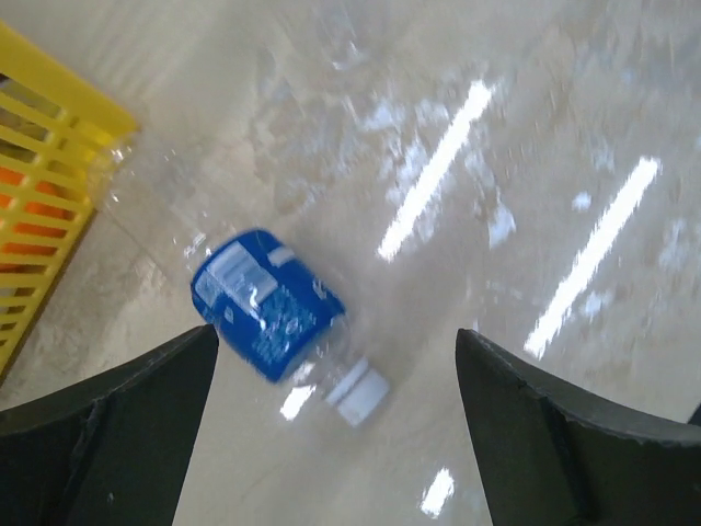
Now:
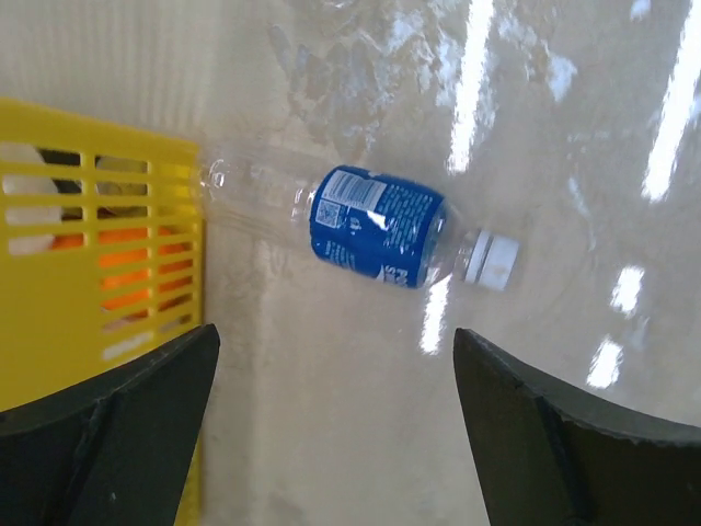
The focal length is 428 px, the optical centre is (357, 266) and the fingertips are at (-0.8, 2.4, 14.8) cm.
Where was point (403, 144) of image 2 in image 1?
[340, 217]
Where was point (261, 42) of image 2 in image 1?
[248, 57]
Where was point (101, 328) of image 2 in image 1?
out of view
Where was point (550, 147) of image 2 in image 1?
[468, 284]
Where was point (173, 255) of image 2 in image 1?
[43, 218]
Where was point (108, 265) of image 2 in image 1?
out of view
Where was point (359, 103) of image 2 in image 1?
[315, 160]
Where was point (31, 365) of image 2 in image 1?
out of view
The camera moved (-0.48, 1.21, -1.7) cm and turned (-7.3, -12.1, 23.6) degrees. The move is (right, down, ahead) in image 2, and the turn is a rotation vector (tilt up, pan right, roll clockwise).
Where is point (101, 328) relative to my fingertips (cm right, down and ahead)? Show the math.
In image 1: out of view, so can't triangulate
Depth ≈ 26.3 cm
Right of the camera ≈ -15.9 cm
Down from the camera ≈ 3.8 cm
Offset = (right, down, depth) - fingertips = (-15.9, 3.8, 26.3) - (-0.8, 2.4, 14.8) = (-15.1, 1.4, 11.5) cm
If I closed now, would that point be between the fingertips? no
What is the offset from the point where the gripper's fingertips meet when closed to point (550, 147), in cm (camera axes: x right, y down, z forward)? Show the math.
In image 1: (468, 284)
Lens distortion: small, but there's too little parallax to triangulate reliably
Depth ≈ 25.2 cm
Right of the camera ≈ 11.5 cm
Down from the camera ≈ -7.1 cm
Offset = (right, down, depth) - fingertips = (11.5, -7.1, 25.2) - (-0.8, 2.4, 14.8) = (12.3, -9.5, 10.4) cm
If I closed now, would that point be between the fingertips? no
